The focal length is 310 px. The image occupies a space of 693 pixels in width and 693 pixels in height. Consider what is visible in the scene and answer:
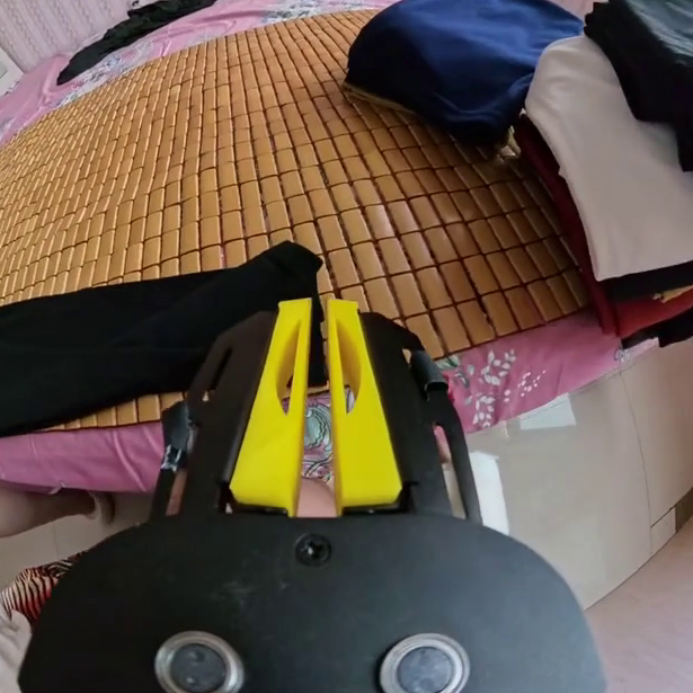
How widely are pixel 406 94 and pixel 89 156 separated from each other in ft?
2.00

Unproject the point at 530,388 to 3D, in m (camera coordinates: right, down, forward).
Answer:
(0.194, 0.048, 0.305)

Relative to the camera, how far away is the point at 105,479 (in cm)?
28.5

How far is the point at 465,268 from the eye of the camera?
0.32 m

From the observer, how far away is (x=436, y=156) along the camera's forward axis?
0.36 meters

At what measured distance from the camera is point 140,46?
598mm

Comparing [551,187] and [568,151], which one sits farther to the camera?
[551,187]

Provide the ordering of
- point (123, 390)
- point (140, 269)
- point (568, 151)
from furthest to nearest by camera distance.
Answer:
point (140, 269)
point (123, 390)
point (568, 151)

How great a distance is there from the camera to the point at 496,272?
0.31 meters

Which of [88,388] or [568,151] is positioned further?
[88,388]

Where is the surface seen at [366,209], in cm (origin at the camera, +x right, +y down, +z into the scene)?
(2.5, -15.5, 33.6)

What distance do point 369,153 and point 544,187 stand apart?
0.24 meters

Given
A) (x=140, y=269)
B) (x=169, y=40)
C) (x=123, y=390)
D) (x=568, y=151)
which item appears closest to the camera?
(x=568, y=151)

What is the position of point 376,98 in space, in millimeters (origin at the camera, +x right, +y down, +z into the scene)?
(56, -374, 385)

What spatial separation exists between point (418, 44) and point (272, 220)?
0.30 m

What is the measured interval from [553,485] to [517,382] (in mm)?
786

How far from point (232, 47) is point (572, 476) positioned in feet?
5.01

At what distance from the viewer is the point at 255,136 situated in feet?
1.26

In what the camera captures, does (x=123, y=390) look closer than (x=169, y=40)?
Yes

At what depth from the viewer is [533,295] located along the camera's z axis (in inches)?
11.89

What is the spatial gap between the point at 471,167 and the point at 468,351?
9.85 inches

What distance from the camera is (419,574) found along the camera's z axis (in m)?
0.05

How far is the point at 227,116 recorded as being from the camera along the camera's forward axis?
408mm
